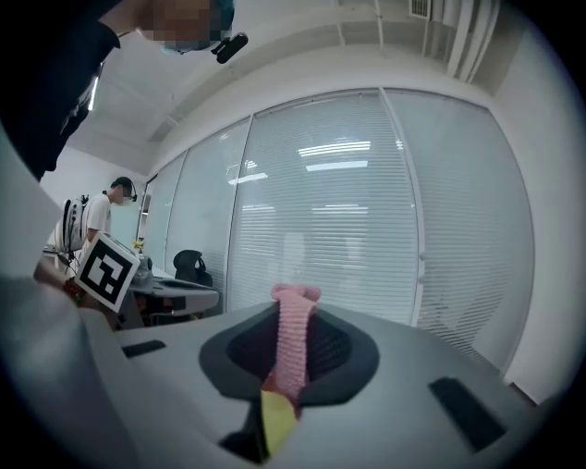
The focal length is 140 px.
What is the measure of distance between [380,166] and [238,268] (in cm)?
102.6

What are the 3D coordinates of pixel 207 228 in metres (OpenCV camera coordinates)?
(-0.676, -0.043, 1.004)

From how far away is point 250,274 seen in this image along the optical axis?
826mm

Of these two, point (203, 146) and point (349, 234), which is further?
point (203, 146)

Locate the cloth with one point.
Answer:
(292, 338)

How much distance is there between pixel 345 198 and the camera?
66.8 cm

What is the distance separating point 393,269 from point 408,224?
22.2cm

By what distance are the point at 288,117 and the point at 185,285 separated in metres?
1.199

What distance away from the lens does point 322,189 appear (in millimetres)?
717

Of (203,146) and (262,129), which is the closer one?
(262,129)

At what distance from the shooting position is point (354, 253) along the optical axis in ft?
2.046

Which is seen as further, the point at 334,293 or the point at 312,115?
the point at 312,115

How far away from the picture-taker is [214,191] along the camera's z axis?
3.384 feet

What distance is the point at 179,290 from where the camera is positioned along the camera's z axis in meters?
0.148

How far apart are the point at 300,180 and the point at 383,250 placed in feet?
1.847

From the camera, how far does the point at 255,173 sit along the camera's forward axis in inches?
35.46

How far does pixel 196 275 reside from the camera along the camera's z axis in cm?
76.7

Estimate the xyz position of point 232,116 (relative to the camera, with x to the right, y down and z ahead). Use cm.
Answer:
(-63.5, -124.3, 113.2)
